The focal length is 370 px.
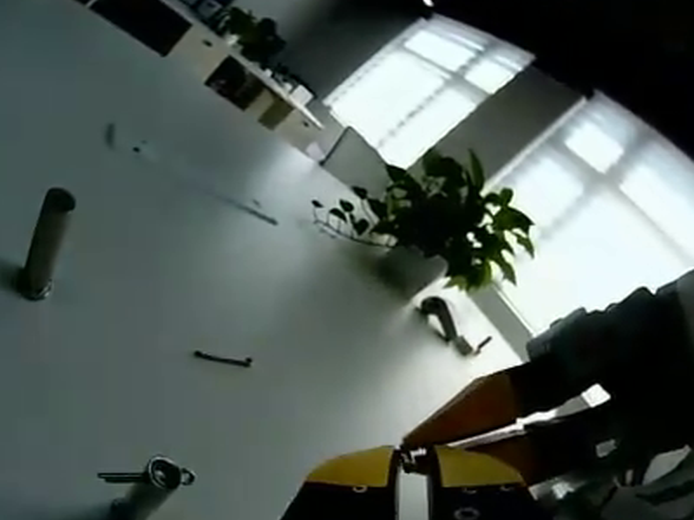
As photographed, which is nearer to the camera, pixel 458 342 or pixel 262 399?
pixel 262 399

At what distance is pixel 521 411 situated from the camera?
0.116 metres

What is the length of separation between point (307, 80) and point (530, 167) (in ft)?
10.684

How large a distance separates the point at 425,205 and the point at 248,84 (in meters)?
3.654

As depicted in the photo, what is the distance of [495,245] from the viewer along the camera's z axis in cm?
80.3

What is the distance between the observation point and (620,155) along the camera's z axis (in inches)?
83.58

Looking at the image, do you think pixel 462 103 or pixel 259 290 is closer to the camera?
pixel 259 290

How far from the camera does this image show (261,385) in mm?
274

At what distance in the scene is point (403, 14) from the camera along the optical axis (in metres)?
4.031

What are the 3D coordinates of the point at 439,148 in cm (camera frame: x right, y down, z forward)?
(75.7, -95.6, 293.7)

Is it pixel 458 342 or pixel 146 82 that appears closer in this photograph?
pixel 146 82

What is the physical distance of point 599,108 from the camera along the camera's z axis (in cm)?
230.0

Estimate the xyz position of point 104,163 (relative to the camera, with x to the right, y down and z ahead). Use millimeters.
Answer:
(-252, -101, 309)

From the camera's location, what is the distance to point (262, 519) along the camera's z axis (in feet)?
0.572

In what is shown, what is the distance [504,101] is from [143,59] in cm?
289.9

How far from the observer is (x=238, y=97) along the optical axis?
372.4 centimetres

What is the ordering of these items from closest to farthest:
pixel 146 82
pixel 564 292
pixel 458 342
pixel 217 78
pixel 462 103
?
pixel 146 82 → pixel 458 342 → pixel 564 292 → pixel 462 103 → pixel 217 78

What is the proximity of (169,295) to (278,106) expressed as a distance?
3.328 meters

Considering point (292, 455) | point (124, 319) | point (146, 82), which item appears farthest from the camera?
point (146, 82)

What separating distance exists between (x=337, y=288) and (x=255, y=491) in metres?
0.385

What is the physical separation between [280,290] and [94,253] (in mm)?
226

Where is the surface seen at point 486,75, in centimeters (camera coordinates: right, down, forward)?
(127.6, -183.2, 306.8)

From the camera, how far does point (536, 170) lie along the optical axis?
8.168 feet
